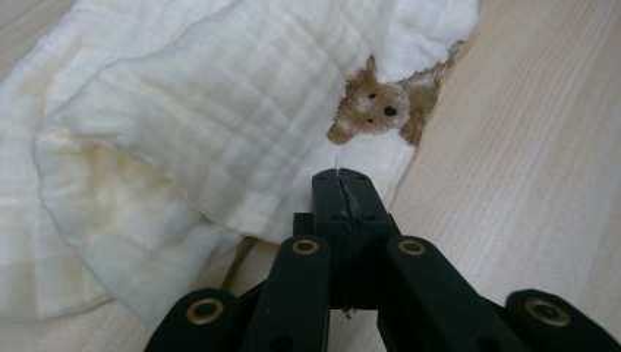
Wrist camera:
Along the viewing direction, how far away is the point at (x=341, y=175)?
Answer:
9.7 cm
How much more distant than the point at (x=293, y=324) is the point at (x=456, y=145)?
Answer:
7.7 cm
For this image, determine the depth of the point at (x=500, y=145).
Answer:
12.8 cm
the depth at the point at (x=308, y=245)?
Answer:
7.2 cm
I want to know how far the point at (x=359, y=232) is from the camera.
Answer:
7.6 cm
Give me the depth of the point at (x=324, y=241).
Answer:
7.3 cm
The point at (x=341, y=175) from the point at (x=293, y=324), distance?
Answer:
5.4 cm
